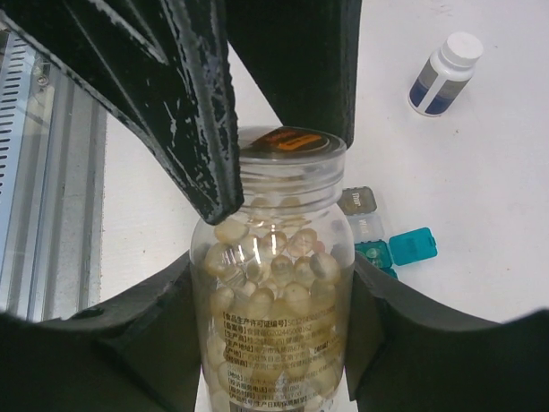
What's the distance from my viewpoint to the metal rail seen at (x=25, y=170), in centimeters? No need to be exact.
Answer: 37
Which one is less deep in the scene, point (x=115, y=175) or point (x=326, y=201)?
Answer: point (x=326, y=201)
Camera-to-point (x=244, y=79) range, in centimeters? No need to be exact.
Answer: 43
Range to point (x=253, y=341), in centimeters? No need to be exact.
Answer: 9
